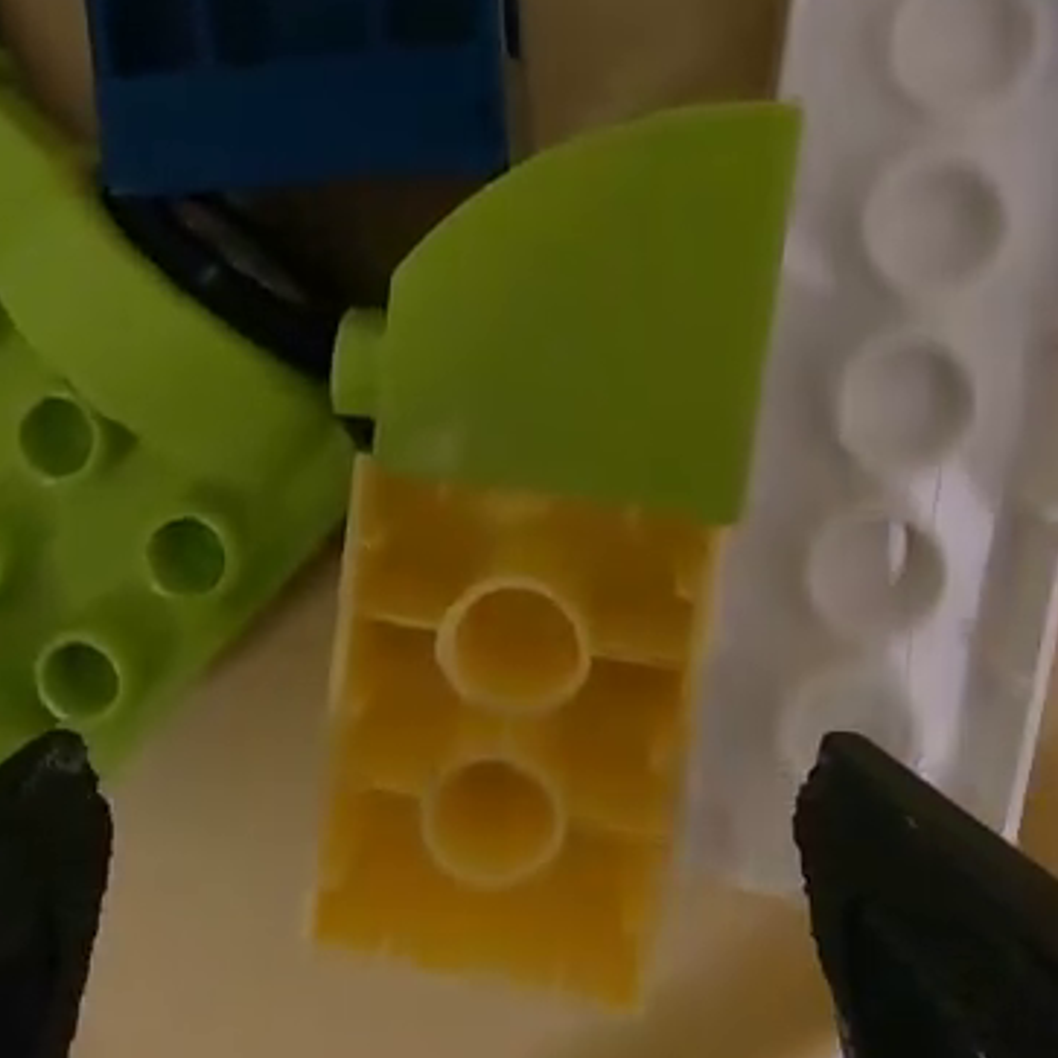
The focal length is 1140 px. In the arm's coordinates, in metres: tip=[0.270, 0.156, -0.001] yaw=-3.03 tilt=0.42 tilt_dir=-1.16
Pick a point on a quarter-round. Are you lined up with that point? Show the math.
Quarter-round: pixel (607, 298)
Going straight down, the gripper lands at: (484, 679)
Error right in the image ≈ 0.014 m
Error up in the image ≈ 0.041 m
Image right, in the arm's axes = (cos(yaw), sin(yaw)) = (cos(-3.03), sin(-3.03)) = (-0.994, -0.111)
Image up, in the arm's axes = (-sin(yaw), cos(yaw)) = (0.111, -0.994)
Move = error right × image right + error up × image up = 0.014 × (-0.994, -0.111) + 0.041 × (0.111, -0.994) = (-0.009, -0.042) m
Target = tip + move = (0.270, 0.156) + (-0.009, -0.042) = (0.261, 0.114) m
Distance to move = √((-0.009)² + (-0.042)²) = 0.043 m
Lined up (within 0.02 m)? 0.043 ≥ 0.02, so no
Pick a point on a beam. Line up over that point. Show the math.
Beam: pixel (913, 406)
Going straight down, the gripper lands at: (484, 679)
Error right in the image ≈ 0.042 m
Error up in the image ≈ 0.032 m
Image right, in the arm's axes = (cos(yaw), sin(yaw)) = (cos(-3.03), sin(-3.03)) = (-0.994, -0.111)
Image up, in the arm's axes = (-sin(yaw), cos(yaw)) = (0.111, -0.994)
Move = error right × image right + error up × image up = 0.042 × (-0.994, -0.111) + 0.032 × (0.111, -0.994) = (-0.038, -0.036) m
Target = tip + move = (0.270, 0.156) + (-0.038, -0.036) = (0.232, 0.120) m
Distance to move = √((-0.038)² + (-0.036)²) = 0.052 m
Lined up already (within 0.02 m)? 0.052 ≥ 0.02, so no
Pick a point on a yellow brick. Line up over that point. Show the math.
Yellow brick: pixel (491, 913)
Going straight down, the gripper lands at: (484, 679)
Error right in the image ≈ 0.004 m
Error up in the image ≈ -0.011 m
Image right, in the arm's axes = (cos(yaw), sin(yaw)) = (cos(-3.03), sin(-3.03)) = (-0.994, -0.111)
Image up, in the arm's axes = (-sin(yaw), cos(yaw)) = (0.111, -0.994)
Move = error right × image right + error up × image up = 0.004 × (-0.994, -0.111) + (-0.011) × (0.111, -0.994) = (-0.005, 0.010) m
Target = tip + move = (0.270, 0.156) + (-0.005, 0.010) = (0.265, 0.166) m
Distance to move = √((-0.005)² + 0.010²) = 0.011 m
Lined up already (within 0.02 m)? 0.011 < 0.02, so yes
